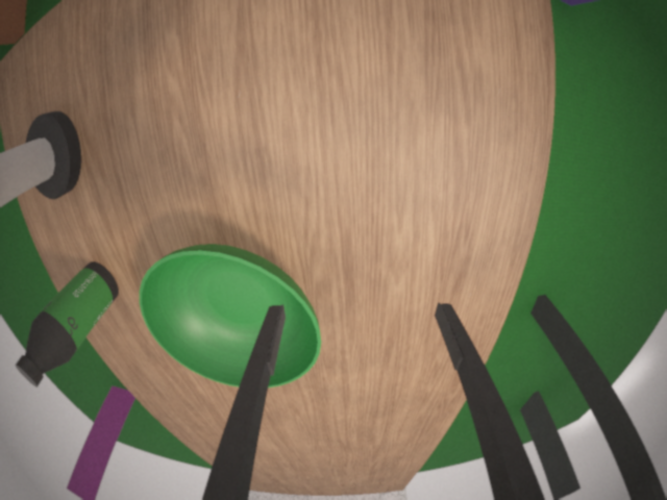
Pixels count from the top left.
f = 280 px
Ranking pixel 243,155 and pixel 355,449 by depth, the farther comes out as pixel 355,449.
Of pixel 347,435 and the bowl @ 226,313, the one in front from the camera's view is the bowl @ 226,313.
The bottle @ 67,321 is at a depth of 0.171 meters.
Measured from the camera, pixel 518,274 is 0.246 meters away.
Pixel 110,365 is at a depth of 0.342 meters.
Taking depth into account, the bowl @ 226,313 and the bottle @ 67,321 are 0.170 meters apart.
The straight-line distance between pixel 190,192 and pixel 347,435 is 0.462 meters.
